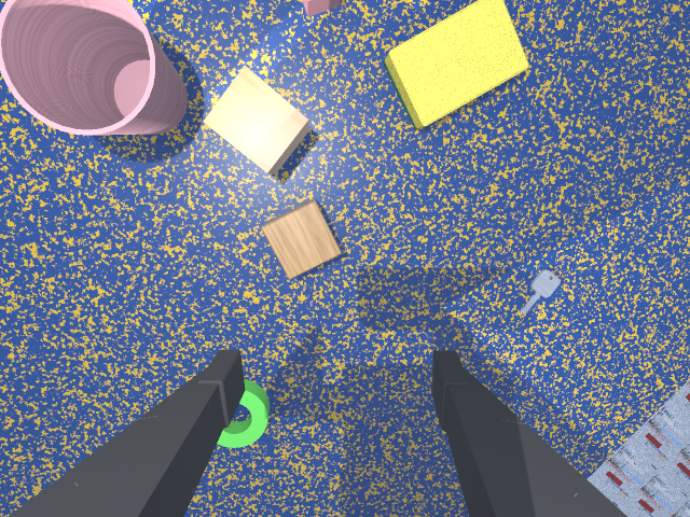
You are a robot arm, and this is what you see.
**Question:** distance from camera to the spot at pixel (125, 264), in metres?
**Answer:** roughly 0.343 m

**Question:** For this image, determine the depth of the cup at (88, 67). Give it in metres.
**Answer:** roughly 0.279 m

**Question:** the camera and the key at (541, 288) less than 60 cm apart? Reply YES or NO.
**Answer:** YES

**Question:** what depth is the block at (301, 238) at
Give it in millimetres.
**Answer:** roughly 305 mm

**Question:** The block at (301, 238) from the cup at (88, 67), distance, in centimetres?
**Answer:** roughly 19.6 cm

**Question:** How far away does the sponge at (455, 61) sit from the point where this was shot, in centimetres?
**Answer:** roughly 30.8 cm

